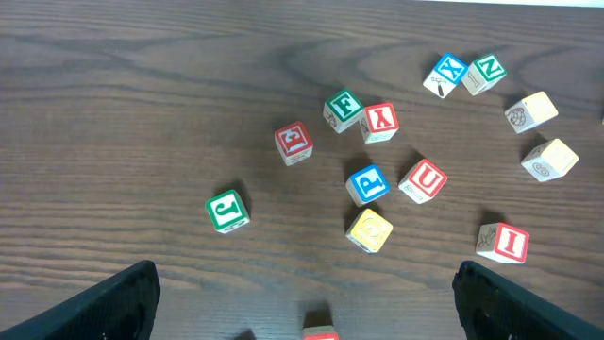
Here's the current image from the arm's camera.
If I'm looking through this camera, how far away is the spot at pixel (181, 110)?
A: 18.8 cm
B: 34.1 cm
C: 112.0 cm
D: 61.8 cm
B: 34.1 cm

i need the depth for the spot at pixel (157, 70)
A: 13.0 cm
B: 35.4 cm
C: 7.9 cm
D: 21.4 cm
B: 35.4 cm

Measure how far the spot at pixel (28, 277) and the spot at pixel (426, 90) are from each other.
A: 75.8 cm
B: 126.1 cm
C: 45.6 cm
C: 45.6 cm

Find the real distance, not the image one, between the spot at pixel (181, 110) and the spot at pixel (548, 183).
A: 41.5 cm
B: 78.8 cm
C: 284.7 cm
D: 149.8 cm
A: 41.5 cm

